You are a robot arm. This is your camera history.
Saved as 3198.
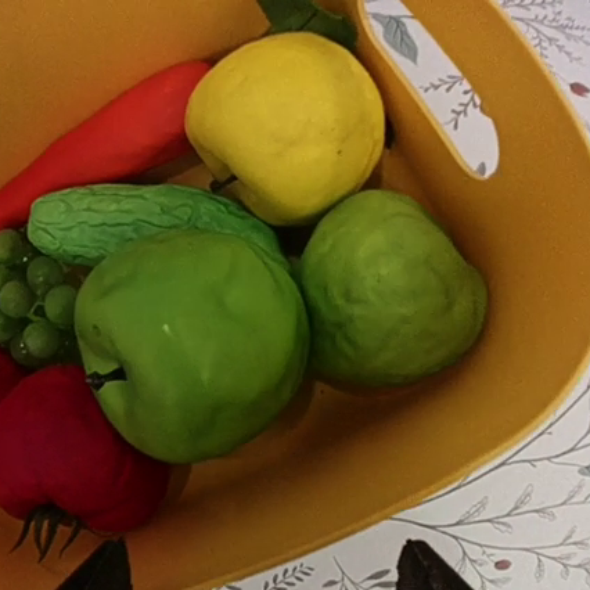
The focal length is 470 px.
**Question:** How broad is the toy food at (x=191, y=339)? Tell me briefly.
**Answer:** My estimate is 7.2 centimetres.

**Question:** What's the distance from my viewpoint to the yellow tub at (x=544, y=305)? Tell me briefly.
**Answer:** Maybe 10.5 centimetres.

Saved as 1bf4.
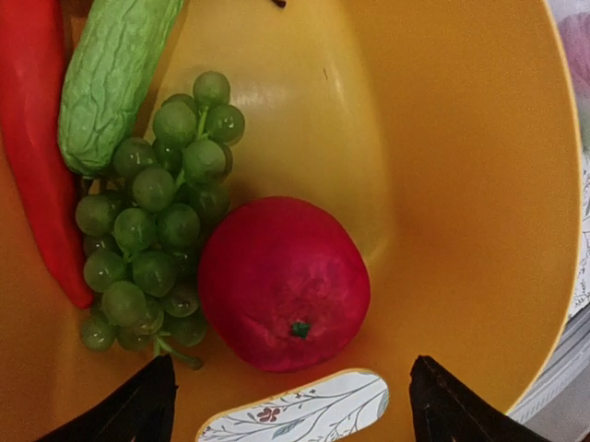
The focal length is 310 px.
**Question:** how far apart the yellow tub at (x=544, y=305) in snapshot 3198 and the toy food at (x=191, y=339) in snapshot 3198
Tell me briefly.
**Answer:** approx 9.2 centimetres

